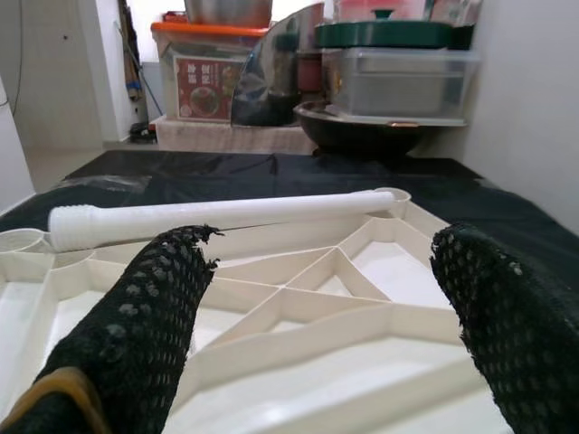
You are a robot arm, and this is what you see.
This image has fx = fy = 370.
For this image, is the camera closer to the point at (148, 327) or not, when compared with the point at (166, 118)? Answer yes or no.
yes

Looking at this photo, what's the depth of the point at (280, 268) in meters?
about 0.367 m

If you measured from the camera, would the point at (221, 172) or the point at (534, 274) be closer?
the point at (534, 274)

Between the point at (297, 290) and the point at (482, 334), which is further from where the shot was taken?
the point at (297, 290)

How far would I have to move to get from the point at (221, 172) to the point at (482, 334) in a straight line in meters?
about 0.657 m

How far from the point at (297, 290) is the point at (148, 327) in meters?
about 0.247 m

